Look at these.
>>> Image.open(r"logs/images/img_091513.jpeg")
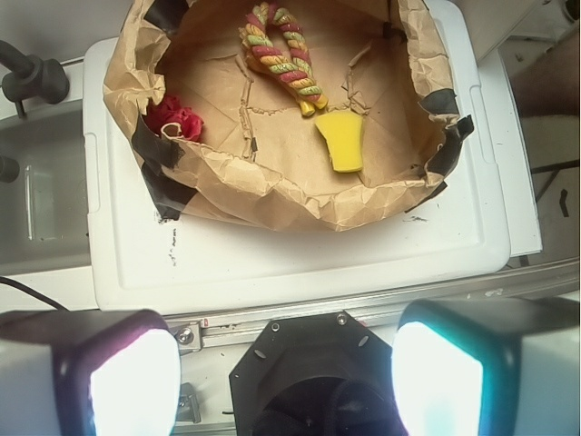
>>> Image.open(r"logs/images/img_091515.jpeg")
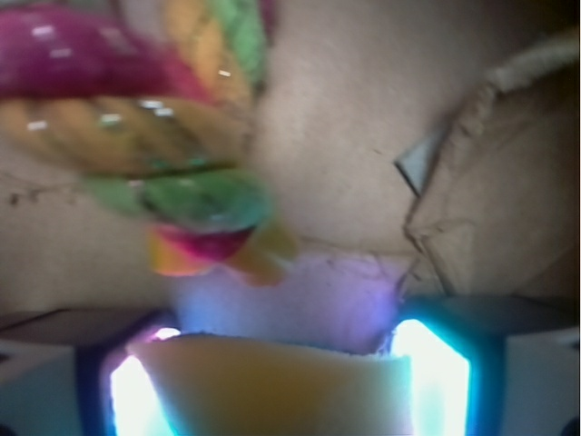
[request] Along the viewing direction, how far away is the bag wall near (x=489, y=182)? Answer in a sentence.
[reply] The bag wall near (x=489, y=182) is at a depth of 78 mm.
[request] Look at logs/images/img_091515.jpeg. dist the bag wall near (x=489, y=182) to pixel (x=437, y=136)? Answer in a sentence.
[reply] The segment joining the bag wall near (x=489, y=182) and pixel (x=437, y=136) has a length of 19 mm.
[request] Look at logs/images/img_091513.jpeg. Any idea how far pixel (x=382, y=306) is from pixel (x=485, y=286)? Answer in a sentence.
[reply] The 3D distance between pixel (x=382, y=306) and pixel (x=485, y=286) comes to 125 mm.
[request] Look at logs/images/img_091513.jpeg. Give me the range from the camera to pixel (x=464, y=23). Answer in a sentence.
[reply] The distance from the camera to pixel (x=464, y=23) comes out to 342 mm.
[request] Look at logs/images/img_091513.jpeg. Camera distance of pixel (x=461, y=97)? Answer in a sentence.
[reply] From where the picture was taken, pixel (x=461, y=97) is about 335 mm away.
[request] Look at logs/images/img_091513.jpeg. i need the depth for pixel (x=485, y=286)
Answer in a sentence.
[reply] Seen from the camera, pixel (x=485, y=286) lies at a depth of 327 mm.
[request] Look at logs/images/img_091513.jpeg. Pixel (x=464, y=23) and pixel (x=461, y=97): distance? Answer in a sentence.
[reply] Pixel (x=461, y=97) lies at a distance from pixel (x=464, y=23) of about 103 mm.
